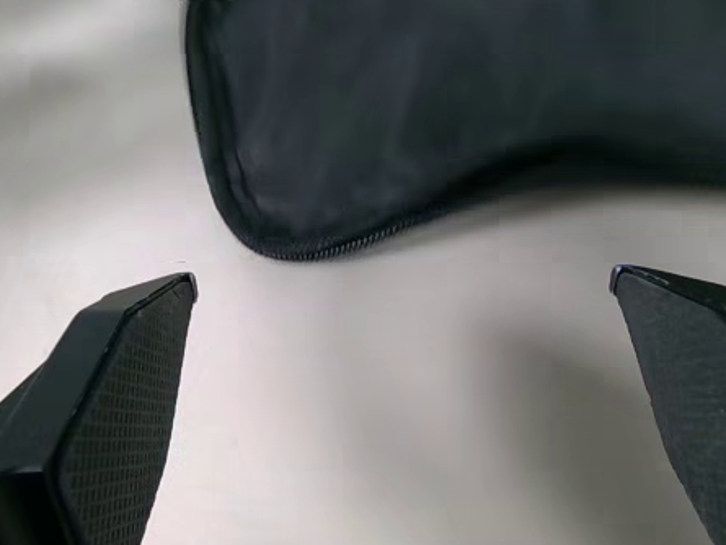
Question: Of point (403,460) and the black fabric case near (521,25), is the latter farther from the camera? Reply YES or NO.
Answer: YES

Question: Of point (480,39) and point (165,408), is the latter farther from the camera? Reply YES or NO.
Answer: NO

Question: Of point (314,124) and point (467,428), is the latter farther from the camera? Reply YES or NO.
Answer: NO

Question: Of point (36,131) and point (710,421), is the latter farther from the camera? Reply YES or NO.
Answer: NO

